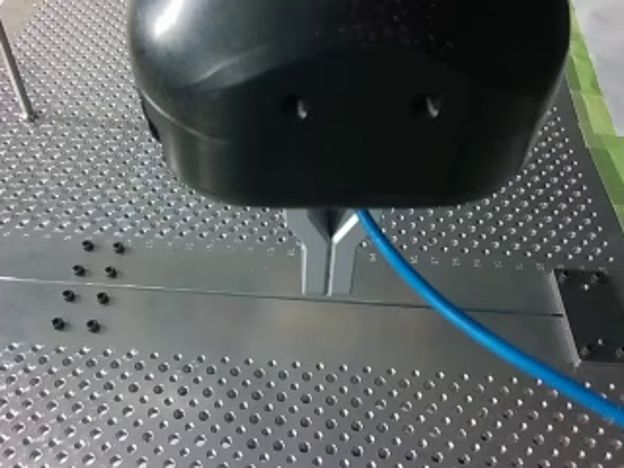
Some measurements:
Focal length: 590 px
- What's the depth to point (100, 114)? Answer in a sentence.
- It's roughly 27.8 in from the lens.
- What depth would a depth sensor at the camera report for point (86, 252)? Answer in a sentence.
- That's 22.1 in.
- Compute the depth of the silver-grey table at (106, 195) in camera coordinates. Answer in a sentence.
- It's 24.2 in away.
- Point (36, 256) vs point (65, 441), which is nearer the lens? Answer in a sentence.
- Point (65, 441) sits closer.
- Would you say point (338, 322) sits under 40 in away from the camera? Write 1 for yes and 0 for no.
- 1
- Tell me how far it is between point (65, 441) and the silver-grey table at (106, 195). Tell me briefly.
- Approximately 10.5 in.
